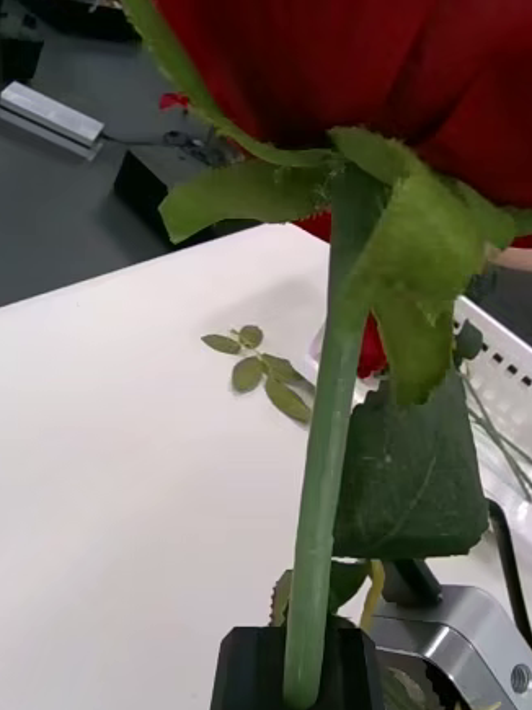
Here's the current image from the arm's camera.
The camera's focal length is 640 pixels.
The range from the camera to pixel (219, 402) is 0.659 metres.
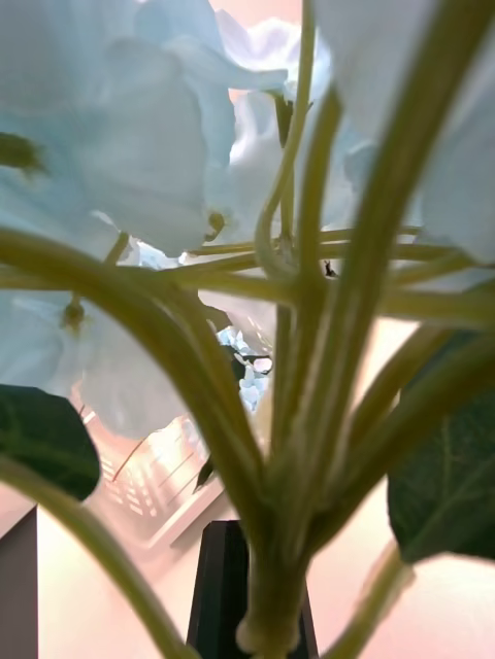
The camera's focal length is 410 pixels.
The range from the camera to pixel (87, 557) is 0.615 metres.
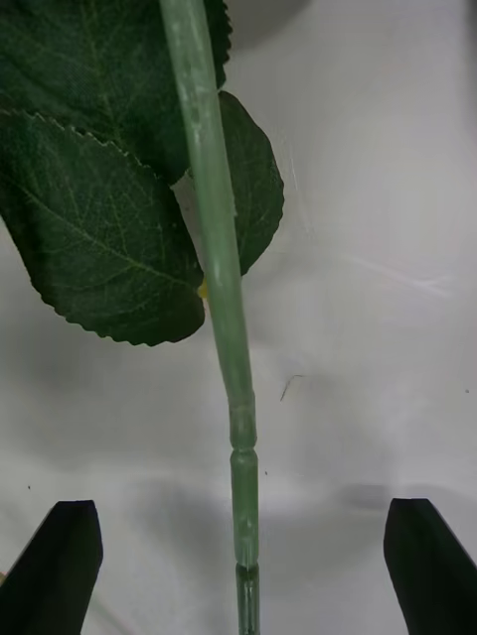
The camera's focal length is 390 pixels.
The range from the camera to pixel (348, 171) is 0.083 metres.
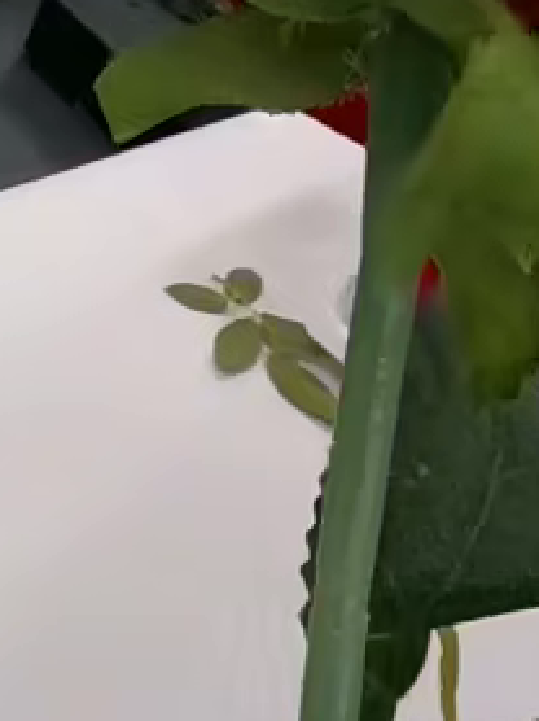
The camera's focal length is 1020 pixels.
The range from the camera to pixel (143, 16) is 2.385 metres.
